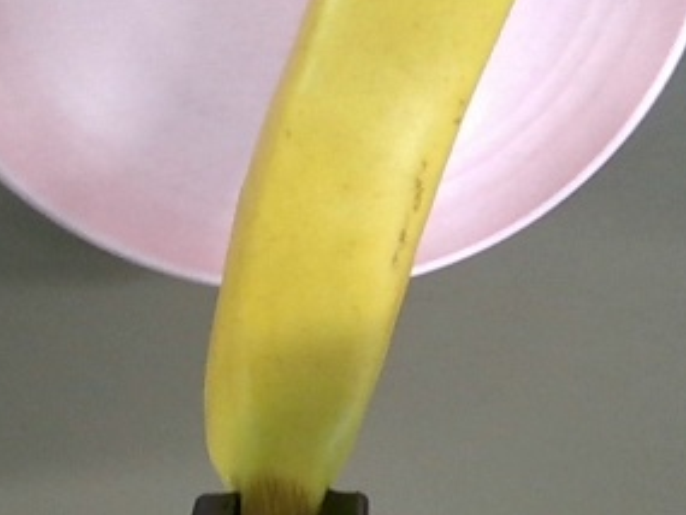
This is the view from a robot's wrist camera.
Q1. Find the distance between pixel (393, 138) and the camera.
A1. ~144 mm

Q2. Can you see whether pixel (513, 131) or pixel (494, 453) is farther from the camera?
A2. pixel (494, 453)

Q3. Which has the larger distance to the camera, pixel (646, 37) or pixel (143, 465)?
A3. pixel (143, 465)

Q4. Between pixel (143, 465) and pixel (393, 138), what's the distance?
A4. ~236 mm

